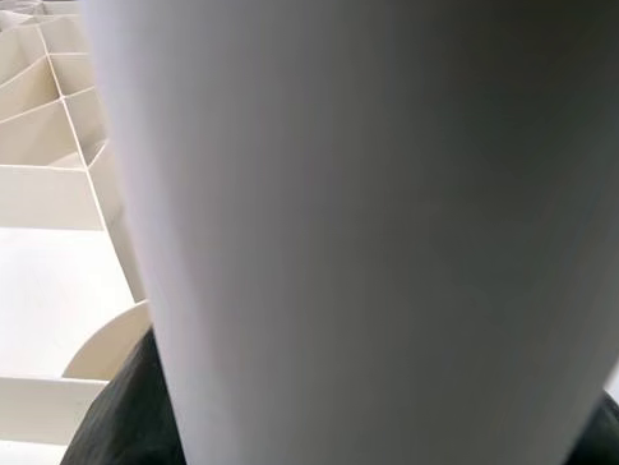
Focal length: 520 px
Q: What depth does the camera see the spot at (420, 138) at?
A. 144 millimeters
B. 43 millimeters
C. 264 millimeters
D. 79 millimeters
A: B.
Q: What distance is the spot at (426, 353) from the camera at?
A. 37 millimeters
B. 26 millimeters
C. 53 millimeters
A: C.
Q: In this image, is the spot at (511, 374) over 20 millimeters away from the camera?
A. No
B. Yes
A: B.
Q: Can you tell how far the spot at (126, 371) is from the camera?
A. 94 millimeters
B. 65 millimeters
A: B.
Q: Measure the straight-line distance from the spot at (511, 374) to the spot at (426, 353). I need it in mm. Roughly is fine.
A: 10 millimeters
